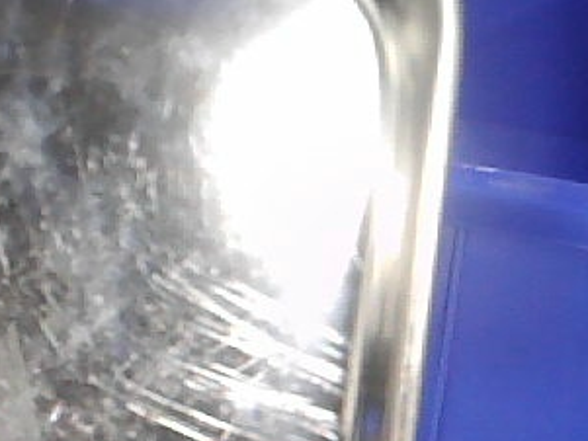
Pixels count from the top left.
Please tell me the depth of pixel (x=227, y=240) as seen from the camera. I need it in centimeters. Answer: around 15.9 cm
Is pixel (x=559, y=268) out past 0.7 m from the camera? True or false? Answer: false
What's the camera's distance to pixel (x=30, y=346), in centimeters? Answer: around 16.5 cm
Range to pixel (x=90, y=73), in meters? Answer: around 0.167 m
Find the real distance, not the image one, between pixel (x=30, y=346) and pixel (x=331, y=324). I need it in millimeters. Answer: around 52 mm
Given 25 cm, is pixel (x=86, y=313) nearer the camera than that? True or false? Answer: true
